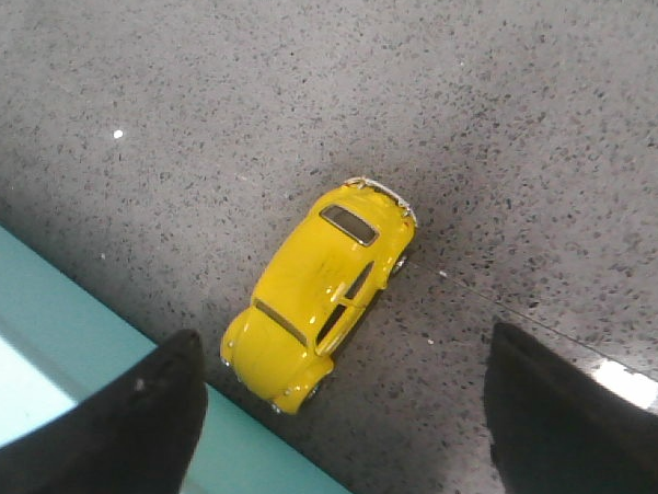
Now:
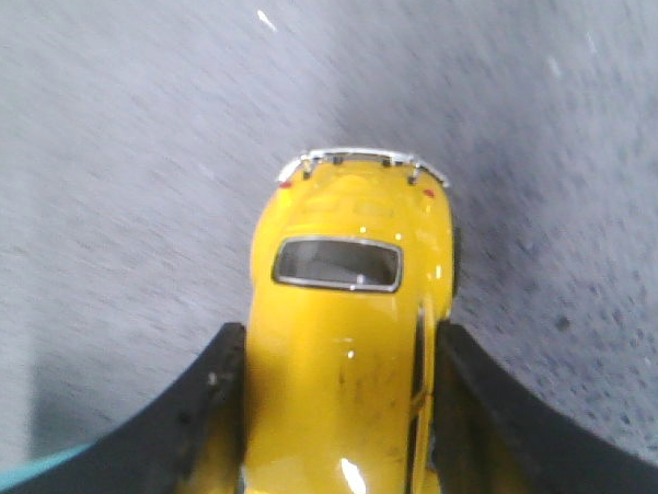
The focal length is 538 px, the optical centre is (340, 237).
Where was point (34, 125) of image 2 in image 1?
out of view
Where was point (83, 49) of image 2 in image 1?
out of view
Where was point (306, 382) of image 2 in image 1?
moved
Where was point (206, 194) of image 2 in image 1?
[160, 54]
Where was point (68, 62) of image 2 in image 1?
out of view
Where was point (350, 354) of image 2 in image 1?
moved
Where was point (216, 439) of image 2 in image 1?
on the gripper
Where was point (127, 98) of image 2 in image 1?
out of view
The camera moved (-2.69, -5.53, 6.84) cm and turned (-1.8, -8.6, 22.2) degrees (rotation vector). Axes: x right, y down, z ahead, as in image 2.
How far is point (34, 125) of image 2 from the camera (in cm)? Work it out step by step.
In image 1: out of view, so can't triangulate
Estimated depth ≈ 29.8 cm
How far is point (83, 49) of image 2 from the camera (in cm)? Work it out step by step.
In image 1: out of view, so can't triangulate
Estimated depth ≈ 28.0 cm
